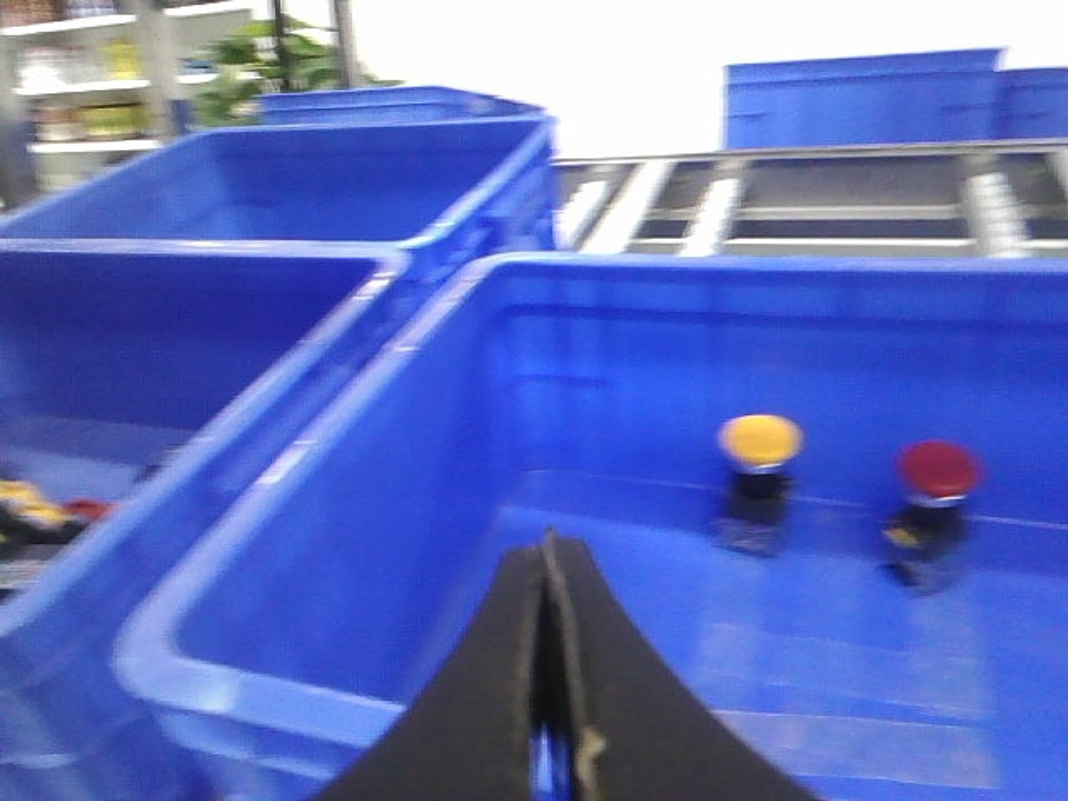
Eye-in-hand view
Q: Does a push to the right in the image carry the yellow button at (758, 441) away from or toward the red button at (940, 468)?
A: Toward.
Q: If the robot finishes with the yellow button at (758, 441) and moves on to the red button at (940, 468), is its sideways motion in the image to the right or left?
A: Right.
